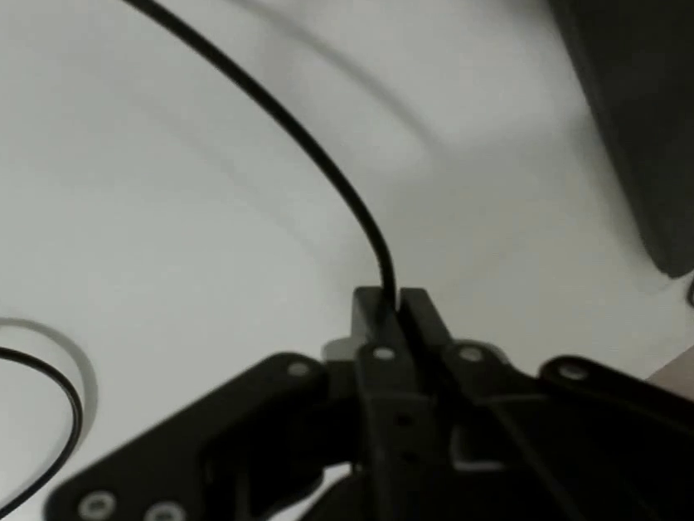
Prompt: Find the distance between point column 129, row 375 and point column 73, row 255. Answer in centimetres. Format: JSON
Response: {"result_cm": 6.6}

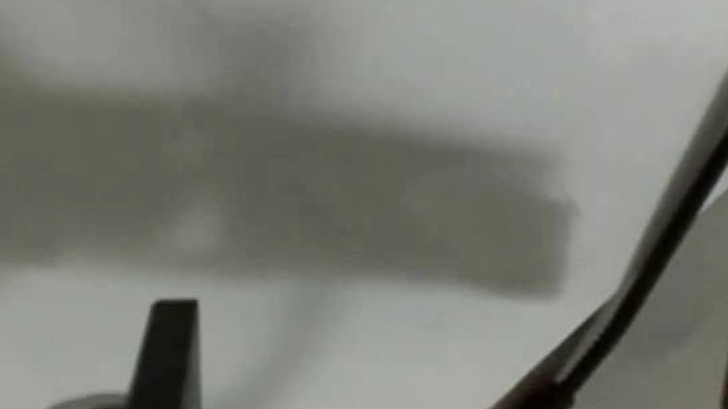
Prompt: Find the distance between point column 635, row 186 and point column 299, row 79. Answer in centimetres. Format: JSON
Response: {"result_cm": 6.8}

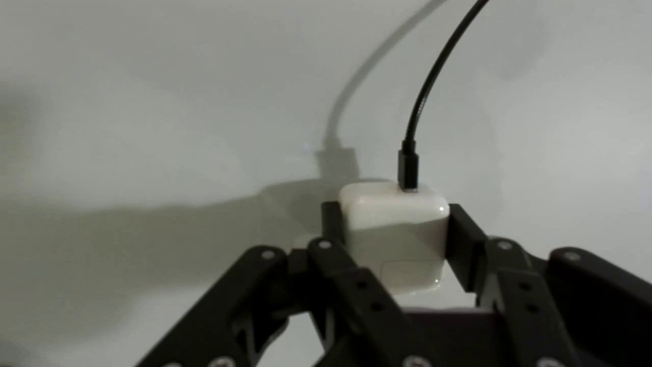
Prompt: Find the distance between the white plug at column 397, row 234 and point column 35, row 116. Answer in centimetres. Format: JSON
Response: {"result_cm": 19.1}

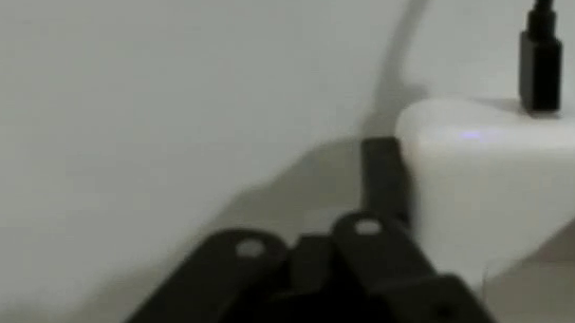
Prompt: Find the distance between the small white plug at column 513, row 196 and point column 288, row 127. Answer in centimetres. Format: JSON
Response: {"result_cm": 7.4}

